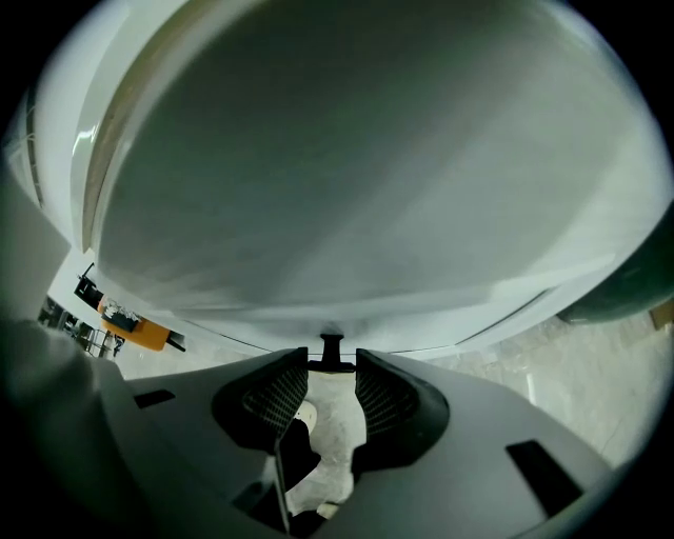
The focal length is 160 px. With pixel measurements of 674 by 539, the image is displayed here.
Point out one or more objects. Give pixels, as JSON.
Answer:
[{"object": "thin black handle", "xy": [331, 348]}]

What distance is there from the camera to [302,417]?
43.3 centimetres

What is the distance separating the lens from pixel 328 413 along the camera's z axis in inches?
18.05

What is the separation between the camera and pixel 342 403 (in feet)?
1.556

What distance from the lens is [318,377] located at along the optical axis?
0.512m
